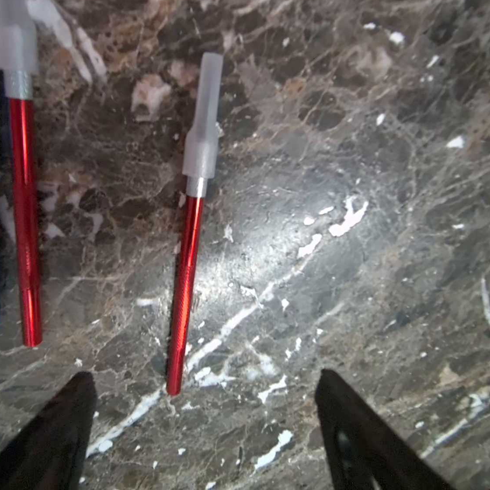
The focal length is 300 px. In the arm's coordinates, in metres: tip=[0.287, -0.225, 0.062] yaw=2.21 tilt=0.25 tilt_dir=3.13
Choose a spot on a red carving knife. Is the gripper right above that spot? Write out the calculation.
Red carving knife: pixel (185, 283)
Spot straight below the gripper: (190, 314)
Error right in the picture ≈ -0.001 m
Error up in the picture ≈ 0.015 m
Picture right, in the arm's axes = (cos(yaw), sin(yaw)) = (cos(2.21), sin(2.21)) = (-0.597, 0.803)
Picture up, in the arm's axes = (-sin(yaw), cos(yaw)) = (-0.803, -0.597)
Move = error right × picture right + error up × picture up = -0.001 × (-0.597, 0.803) + 0.015 × (-0.803, -0.597) = (-0.011, -0.010) m
Target = tip + move = (0.287, -0.225) + (-0.011, -0.010) = (0.276, -0.235) m
Length of the move = √((-0.011)² + (-0.010)²) = 0.015 m
Lined up (within 0.02 m)? 0.015 < 0.02, so yes
